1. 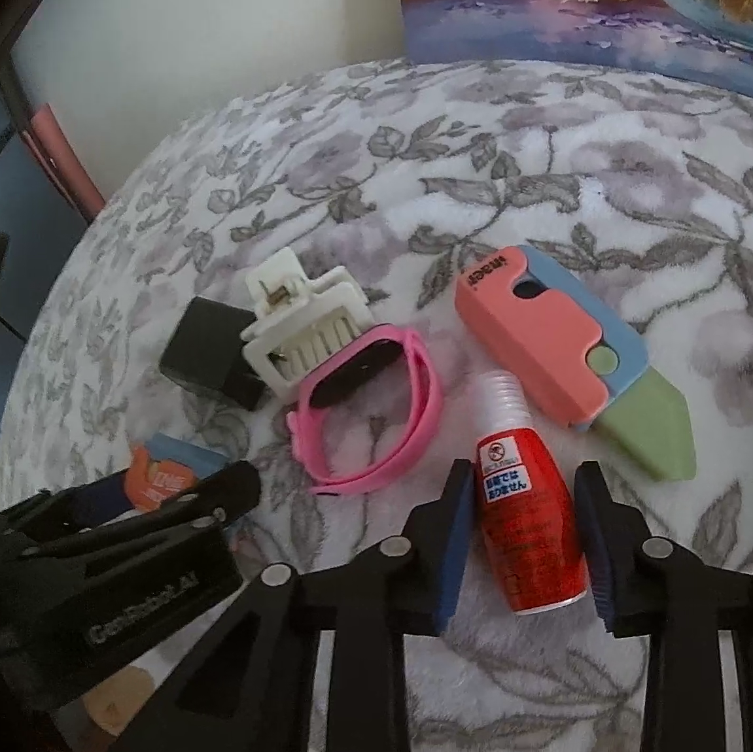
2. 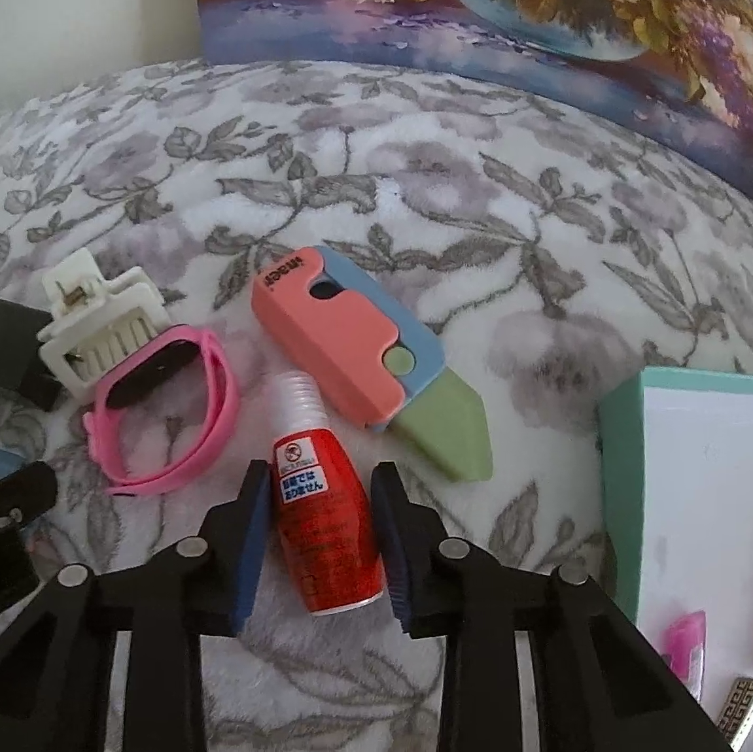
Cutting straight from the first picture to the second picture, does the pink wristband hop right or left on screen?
left
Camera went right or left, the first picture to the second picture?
right
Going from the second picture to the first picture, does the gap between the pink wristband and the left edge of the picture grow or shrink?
grow
